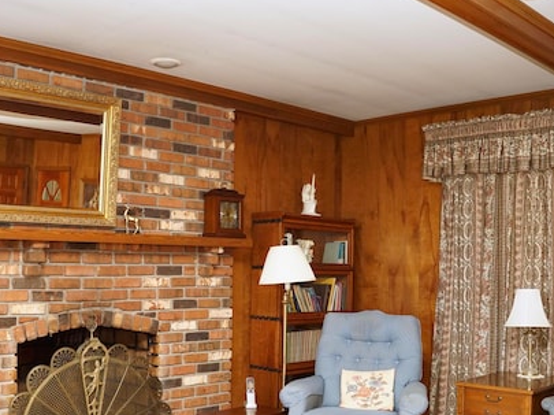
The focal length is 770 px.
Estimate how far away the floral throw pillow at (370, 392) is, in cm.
453.5
